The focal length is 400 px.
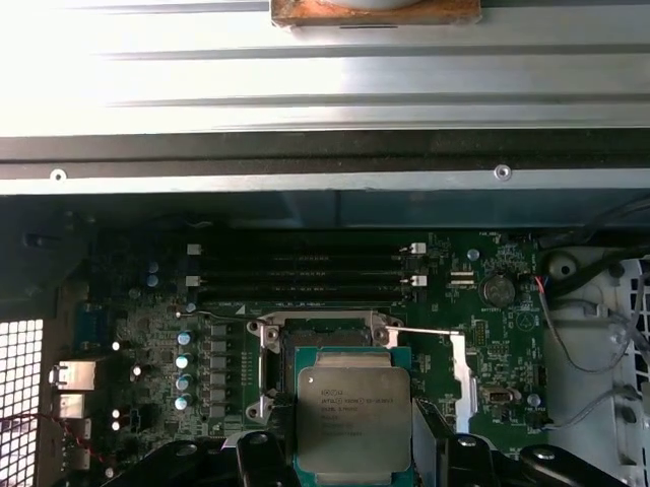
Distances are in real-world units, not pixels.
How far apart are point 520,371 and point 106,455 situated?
0.271 metres

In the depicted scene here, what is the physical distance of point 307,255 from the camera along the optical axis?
269mm

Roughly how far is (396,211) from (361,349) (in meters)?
0.084

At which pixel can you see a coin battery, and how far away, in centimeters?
(496, 289), 25.9 centimeters

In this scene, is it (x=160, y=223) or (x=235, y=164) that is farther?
(x=160, y=223)

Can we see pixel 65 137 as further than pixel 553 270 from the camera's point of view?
No

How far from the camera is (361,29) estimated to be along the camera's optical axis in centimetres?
30.4

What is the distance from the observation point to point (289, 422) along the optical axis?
0.131 metres

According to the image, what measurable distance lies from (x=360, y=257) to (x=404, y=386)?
12.9 centimetres

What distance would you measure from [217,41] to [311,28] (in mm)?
72

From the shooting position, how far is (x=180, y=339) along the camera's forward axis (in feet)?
0.849

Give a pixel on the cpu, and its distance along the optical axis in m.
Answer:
[351,416], 0.143 m

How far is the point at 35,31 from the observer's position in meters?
0.311

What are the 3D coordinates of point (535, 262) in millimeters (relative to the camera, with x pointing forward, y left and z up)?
(267, -141, -9)

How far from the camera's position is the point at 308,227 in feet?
0.881

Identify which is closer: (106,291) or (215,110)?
(106,291)

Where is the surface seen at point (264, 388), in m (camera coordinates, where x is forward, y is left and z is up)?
(0.259, 0.039, -0.090)

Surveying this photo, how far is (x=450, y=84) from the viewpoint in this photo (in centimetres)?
29.7

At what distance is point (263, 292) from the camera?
0.267 m
